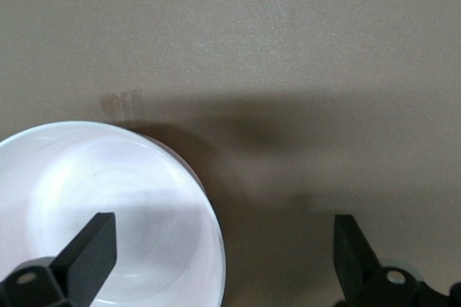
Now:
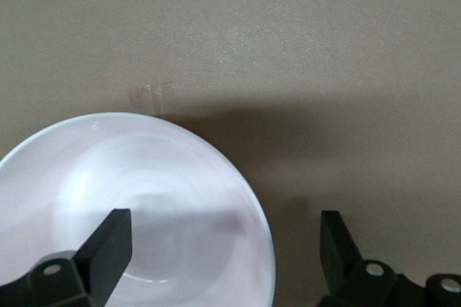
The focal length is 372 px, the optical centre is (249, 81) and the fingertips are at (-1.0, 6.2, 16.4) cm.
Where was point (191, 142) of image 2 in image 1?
[157, 148]
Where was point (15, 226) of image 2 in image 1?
out of view
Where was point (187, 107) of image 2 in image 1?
[156, 113]
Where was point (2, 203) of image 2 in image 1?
out of view
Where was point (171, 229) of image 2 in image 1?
[140, 225]
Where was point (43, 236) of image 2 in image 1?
[17, 231]
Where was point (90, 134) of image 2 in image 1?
[61, 138]
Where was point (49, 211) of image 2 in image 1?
[22, 208]
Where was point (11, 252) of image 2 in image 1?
out of view
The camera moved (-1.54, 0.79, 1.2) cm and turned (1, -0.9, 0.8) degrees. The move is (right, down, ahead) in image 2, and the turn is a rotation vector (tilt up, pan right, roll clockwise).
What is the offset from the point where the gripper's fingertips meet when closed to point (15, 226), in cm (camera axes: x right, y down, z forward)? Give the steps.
In image 1: out of view, so can't triangulate
Depth ≈ 15.9 cm
Right of the camera = (x - centre x) × depth / focal length = (15 - 249) × 15.9 / 372 = -10.0 cm
Down from the camera = (y - centre y) × depth / focal length = (226 - 81) × 15.9 / 372 = 6.2 cm
Offset = (right, down, depth) - fingertips = (-10.0, 6.2, 15.9) - (-1.0, 6.2, 16.4) = (-9.0, 0.0, -0.5) cm
Is that point where the fingertips would close? no
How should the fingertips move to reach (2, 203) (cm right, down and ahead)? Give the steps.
In image 1: out of view, so can't triangulate
Depth ≈ 15.0 cm
Right of the camera ≈ -10.1 cm
Down from the camera ≈ 5.0 cm
Offset = (right, down, depth) - fingertips = (-10.1, 5.0, 15.0) - (-1.0, 6.2, 16.4) = (-9.1, -1.2, -1.4) cm
Is that point where the fingertips would close? no
